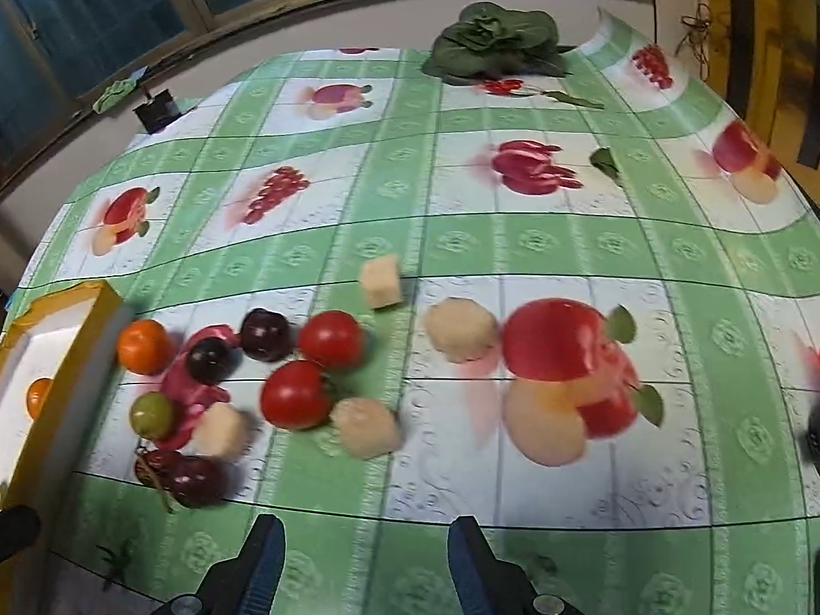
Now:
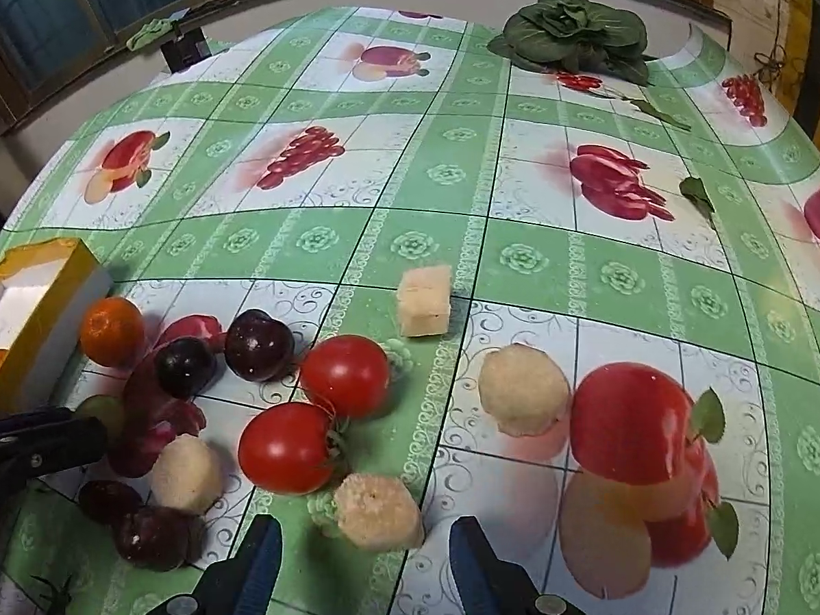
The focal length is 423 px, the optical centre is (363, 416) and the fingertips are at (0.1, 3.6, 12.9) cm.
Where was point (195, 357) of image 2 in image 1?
[217, 350]
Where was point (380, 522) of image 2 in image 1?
[368, 427]
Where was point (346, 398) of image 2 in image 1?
[332, 352]
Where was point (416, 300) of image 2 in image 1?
[372, 281]
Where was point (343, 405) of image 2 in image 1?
[331, 359]
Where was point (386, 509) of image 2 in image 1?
[371, 418]
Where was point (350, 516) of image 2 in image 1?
[345, 426]
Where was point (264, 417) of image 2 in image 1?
[275, 376]
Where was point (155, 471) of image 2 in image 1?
[195, 436]
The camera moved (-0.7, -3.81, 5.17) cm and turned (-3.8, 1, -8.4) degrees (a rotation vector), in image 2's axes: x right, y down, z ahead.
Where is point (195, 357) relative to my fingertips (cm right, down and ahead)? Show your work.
Same point in image 1: (217, 350)
Lens distortion: small
With the camera's turn undone = (217, 350) rotated by (3.8, -1, 8.4) degrees = (220, 299)
Shift in y = 299 - 357 = -58 px
Pixels from centre = 299 - 416 = -117 px
Depth = (focal length × move down - pixels from centre × move ahead) / shift = (423 × (-3.81) - (-117) × 5.17) / (-58) = (-1611.63 - (-604.89)) / (-58) = -1006.74 / (-58) = 17.4 cm
Right of the camera ≈ -7.4 cm
Down from the camera ≈ -2.6 cm
Offset = (right, down, depth) - fingertips = (-7.4, -2.6, 17.4) - (0.1, 3.6, 12.9) = (-7.5, -6.2, 4.5) cm
If I closed now, would that point be between the fingertips? no
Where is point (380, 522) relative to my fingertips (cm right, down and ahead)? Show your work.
Same point in image 1: (368, 427)
Lens distortion: small
With the camera's turn undone = (368, 427) rotated by (3.8, -1, 8.4) degrees = (361, 399)
Shift in y = 399 - 522 = -123 px
Pixels from centre = 399 - 416 = -17 px
Depth = (focal length × move down - pixels from centre × move ahead) / shift = (423 × (-3.81) - (-17) × 5.17) / (-123) = (-1611.63 - (-87.89)) / (-123) = -1523.74 / (-123) = 12.4 cm
Right of the camera = (x - centre x) × depth / focal length = (380 - 363) × 12.4 / 423 = 0.5 cm
Down from the camera = (y - centre y) × depth / focal length = (522 - 416) × 12.4 / 423 = 3.1 cm
Offset = (right, down, depth) - fingertips = (0.5, 3.1, 12.4) - (0.1, 3.6, 12.9) = (0.4, -0.5, -0.5) cm
If I closed now, would that point be between the fingertips? yes
